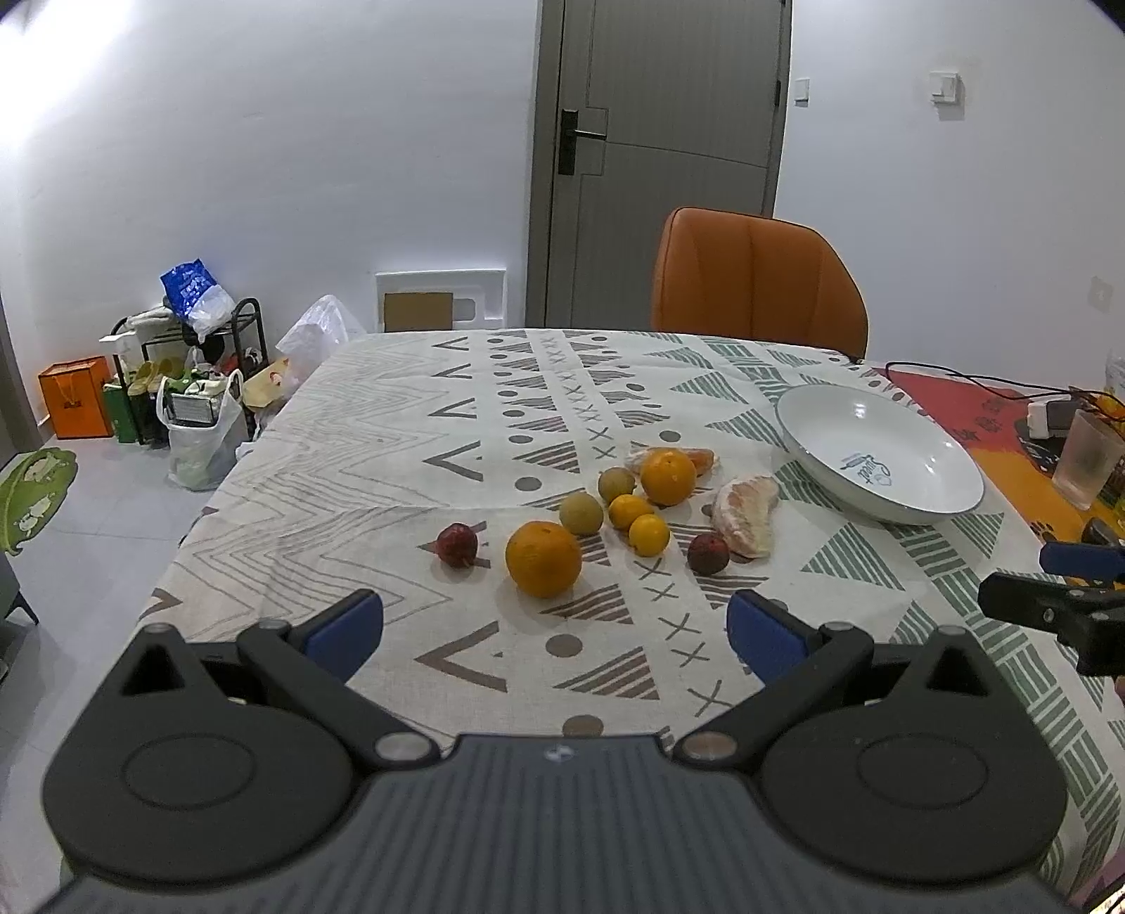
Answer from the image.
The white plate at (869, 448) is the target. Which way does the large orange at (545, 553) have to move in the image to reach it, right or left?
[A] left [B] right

B

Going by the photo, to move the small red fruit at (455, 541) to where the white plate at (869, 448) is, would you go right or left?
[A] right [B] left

A

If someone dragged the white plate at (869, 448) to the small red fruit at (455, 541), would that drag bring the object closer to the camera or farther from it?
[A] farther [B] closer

B

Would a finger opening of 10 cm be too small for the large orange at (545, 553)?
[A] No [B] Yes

A

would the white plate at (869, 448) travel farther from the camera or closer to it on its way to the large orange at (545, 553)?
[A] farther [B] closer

B

